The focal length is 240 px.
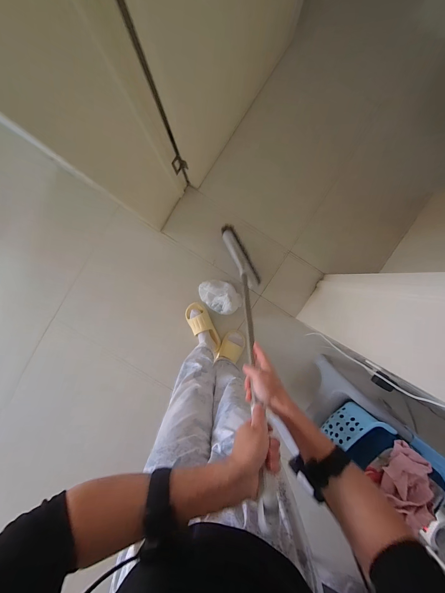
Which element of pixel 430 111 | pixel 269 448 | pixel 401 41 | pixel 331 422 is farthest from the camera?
pixel 401 41

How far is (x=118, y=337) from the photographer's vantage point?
1262 millimetres

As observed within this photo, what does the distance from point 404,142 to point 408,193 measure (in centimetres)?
24.3

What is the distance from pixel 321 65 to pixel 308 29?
184mm

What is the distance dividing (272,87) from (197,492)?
176.5cm

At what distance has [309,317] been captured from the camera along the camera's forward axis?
3.297ft

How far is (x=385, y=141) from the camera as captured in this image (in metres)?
1.179

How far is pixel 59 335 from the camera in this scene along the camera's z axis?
1.162 m

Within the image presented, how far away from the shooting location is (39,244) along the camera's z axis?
120.6 centimetres

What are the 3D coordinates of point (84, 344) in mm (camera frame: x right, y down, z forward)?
(-695, 243, 1223)

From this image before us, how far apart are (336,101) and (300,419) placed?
1.616 m

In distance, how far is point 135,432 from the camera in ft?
4.217

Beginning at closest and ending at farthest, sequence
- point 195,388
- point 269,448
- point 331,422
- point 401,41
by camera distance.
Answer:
point 269,448, point 195,388, point 331,422, point 401,41

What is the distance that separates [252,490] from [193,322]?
0.789 meters

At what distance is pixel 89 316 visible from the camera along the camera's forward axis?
3.926 ft

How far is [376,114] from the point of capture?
47.73 inches

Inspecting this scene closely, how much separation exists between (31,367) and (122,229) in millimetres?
767

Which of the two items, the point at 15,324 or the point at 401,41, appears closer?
the point at 401,41

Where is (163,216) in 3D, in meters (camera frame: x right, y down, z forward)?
(-0.256, -0.349, 1.058)

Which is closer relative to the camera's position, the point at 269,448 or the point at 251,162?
the point at 269,448

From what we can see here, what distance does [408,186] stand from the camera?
43.54 inches

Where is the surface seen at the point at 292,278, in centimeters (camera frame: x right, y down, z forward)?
(32.7, -8.5, 113.5)
